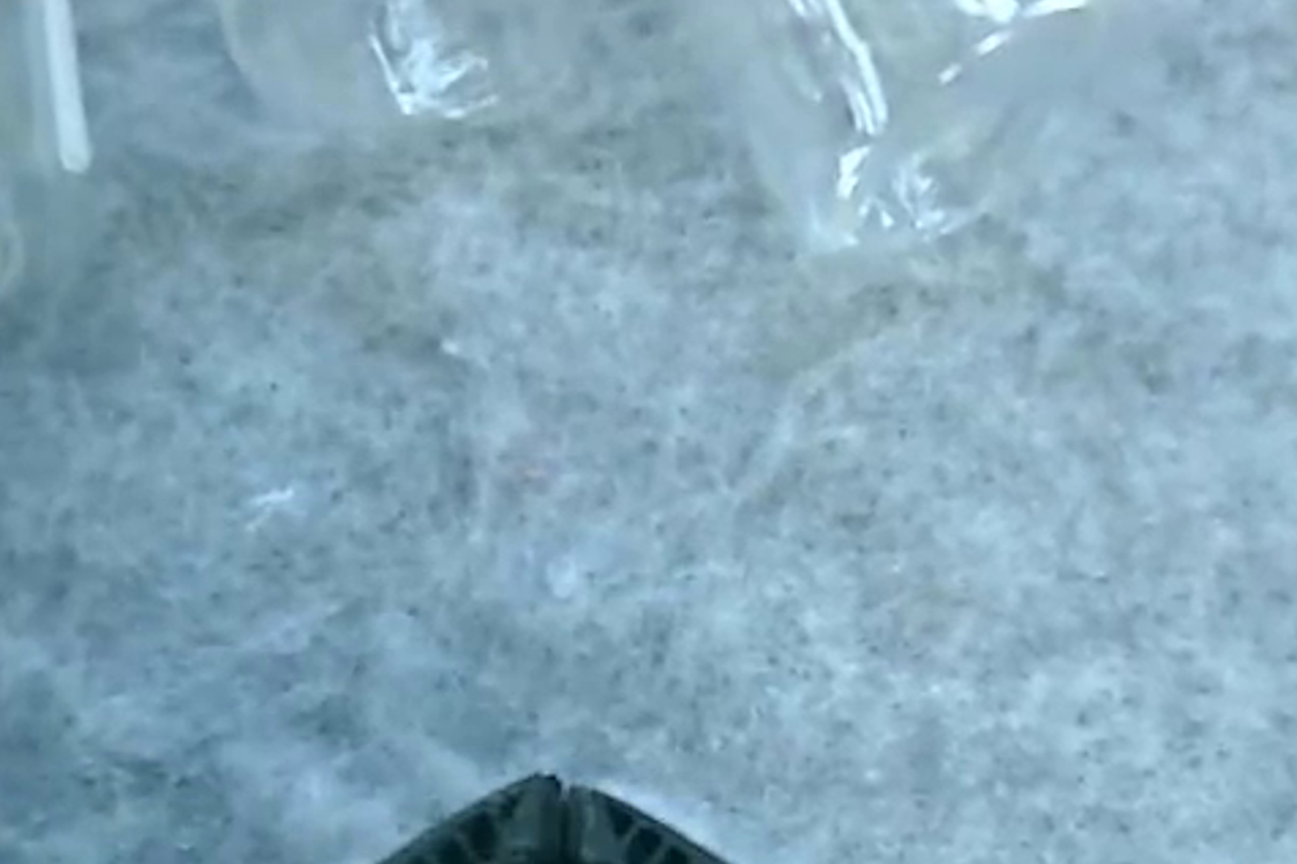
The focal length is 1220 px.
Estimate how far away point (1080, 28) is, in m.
0.159
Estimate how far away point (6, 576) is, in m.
0.139
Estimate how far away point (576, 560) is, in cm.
14.1
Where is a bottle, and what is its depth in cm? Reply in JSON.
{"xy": [363, 31], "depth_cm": 15.5}
